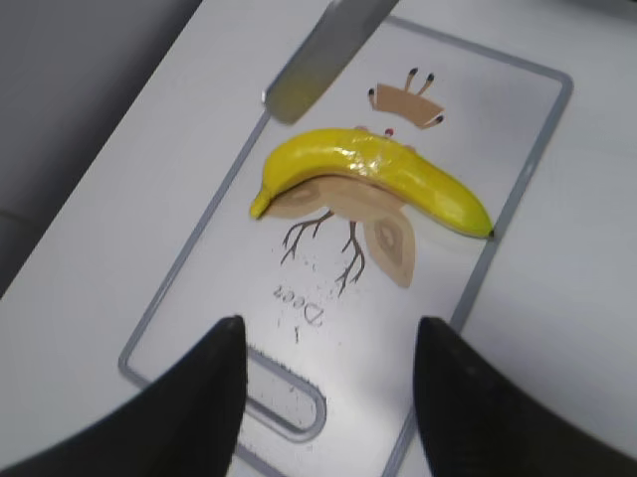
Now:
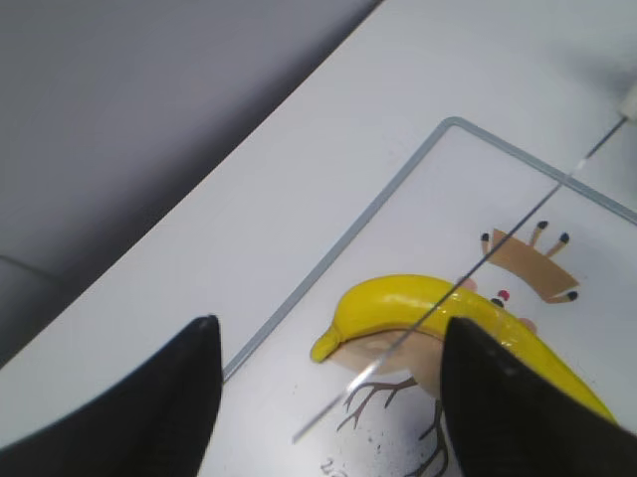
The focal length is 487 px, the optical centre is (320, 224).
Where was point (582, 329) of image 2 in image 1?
[450, 142]
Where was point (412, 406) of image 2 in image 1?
[333, 231]
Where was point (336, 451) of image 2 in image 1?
[283, 279]
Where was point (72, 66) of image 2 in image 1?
out of view
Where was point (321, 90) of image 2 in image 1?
out of view
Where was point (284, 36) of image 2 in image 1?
out of view
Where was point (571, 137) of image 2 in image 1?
out of view
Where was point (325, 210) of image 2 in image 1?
[241, 102]
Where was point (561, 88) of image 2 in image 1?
out of view
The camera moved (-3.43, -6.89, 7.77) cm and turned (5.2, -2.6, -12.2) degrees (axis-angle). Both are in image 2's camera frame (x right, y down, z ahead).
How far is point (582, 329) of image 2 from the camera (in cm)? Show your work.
In image 1: (450, 142)
Lens distortion: small
With the camera's turn undone = (450, 142) rotated by (-5.2, 2.6, 12.2) degrees = (482, 217)
Disparity in y = 217 − 329 = -112 px
Pixels from centre = 217 − 224 = -7 px
Depth = (focal length × move down − pixels from centre × move ahead) ÷ disparity = (487 × (-6.89) − (-7) × 7.77) ÷ (-112) = (-3355.43 − (-54.39)) ÷ (-112) = -3301.04 ÷ (-112) = 29.5 cm
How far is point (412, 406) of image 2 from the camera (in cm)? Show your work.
In image 1: (333, 231)
Lens distortion: small
With the camera's turn undone = (333, 231) rotated by (-5.2, 2.6, 12.2) degrees = (349, 280)
Disparity in y = 280 − 406 = -126 px
Pixels from centre = 280 − 224 = 56 px
Depth = (focal length × move down − pixels from centre × move ahead) ÷ disparity = (487 × (-6.89) − 56 × 7.77) ÷ (-126) = (-3355.43 − 435.12) ÷ (-126) = -3790.55 ÷ (-126) = 30.1 cm
